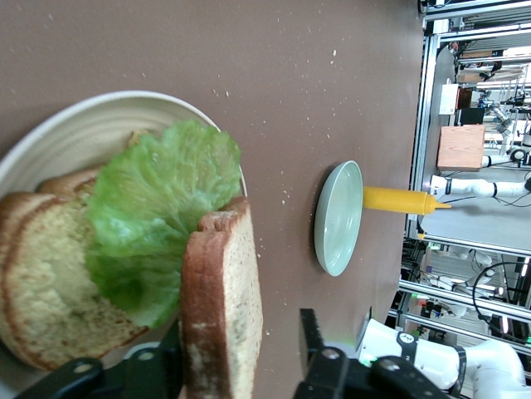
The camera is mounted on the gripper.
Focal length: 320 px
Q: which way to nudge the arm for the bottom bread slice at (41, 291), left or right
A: Left
